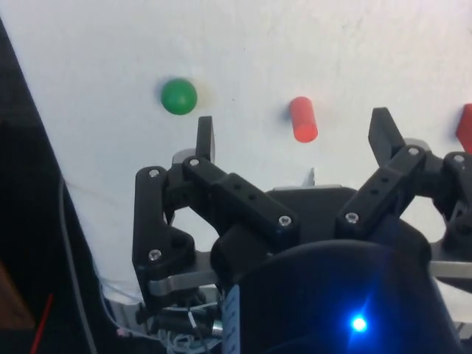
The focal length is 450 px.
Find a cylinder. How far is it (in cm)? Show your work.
Position in the image: (302, 119)
Edge pixels: (292, 121), (314, 117)
Apparent span = sqrt((314 - 292)^2 + (121 - 117)^2) = 22 px
Actual span ≈ 2.7 cm
Depth = focal length * actual span / apparent span = 450 * 2.7 / 22 = 55.2 cm
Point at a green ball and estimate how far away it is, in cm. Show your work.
Position in the image: (179, 96)
Edge pixels: (171, 81), (187, 113)
Apparent span = sqrt((187 - 171)^2 + (113 - 81)^2) = 36 px
Actual span ≈ 4.1 cm
Depth = focal length * actual span / apparent span = 450 * 4.1 / 36 = 51.2 cm
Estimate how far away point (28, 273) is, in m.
1.25
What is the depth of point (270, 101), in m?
0.58
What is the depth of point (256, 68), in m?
0.55
